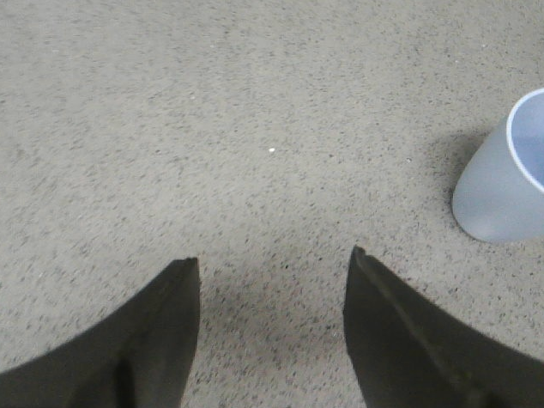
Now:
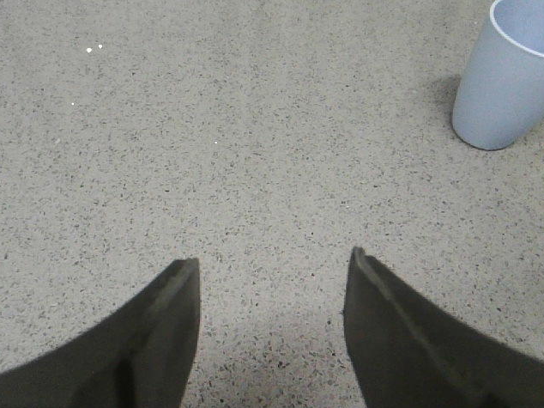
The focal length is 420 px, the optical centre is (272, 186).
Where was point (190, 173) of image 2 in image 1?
hidden
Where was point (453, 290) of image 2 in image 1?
out of view
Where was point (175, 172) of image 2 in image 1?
hidden
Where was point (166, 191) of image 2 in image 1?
hidden
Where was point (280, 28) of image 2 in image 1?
[250, 71]
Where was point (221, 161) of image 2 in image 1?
hidden
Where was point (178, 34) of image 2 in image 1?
[127, 88]
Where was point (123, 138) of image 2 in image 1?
[70, 255]
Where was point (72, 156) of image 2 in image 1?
[11, 287]
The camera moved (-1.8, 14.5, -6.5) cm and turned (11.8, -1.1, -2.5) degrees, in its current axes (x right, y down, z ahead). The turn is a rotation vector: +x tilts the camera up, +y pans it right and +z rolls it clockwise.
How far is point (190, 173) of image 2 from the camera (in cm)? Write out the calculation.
Same point in image 1: hidden, so can't triangulate
Depth by eye ≈ 33.7 cm
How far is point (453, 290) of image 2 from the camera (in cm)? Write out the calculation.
Same point in image 1: out of view, so can't triangulate
Depth by eye ≈ 28.8 cm
